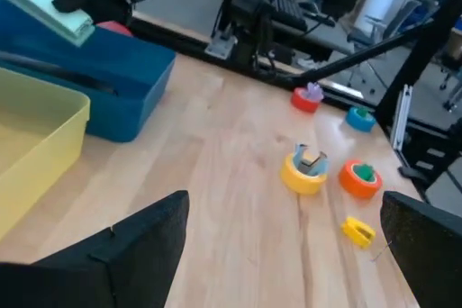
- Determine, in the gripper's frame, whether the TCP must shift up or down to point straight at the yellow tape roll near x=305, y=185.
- Shift down.
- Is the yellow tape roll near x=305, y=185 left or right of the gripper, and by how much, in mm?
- It's 56 mm to the right.
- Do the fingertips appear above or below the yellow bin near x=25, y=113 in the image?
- In the image, the fingertips are below the yellow bin near x=25, y=113.
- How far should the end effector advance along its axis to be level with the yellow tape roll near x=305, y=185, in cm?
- 25 cm in the pointing direction.
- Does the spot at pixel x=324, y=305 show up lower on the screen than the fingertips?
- Yes.
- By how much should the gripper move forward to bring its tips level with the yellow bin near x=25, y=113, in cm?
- Something like 21 cm.
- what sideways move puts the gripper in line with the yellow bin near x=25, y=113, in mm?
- My estimate is 262 mm to the left.
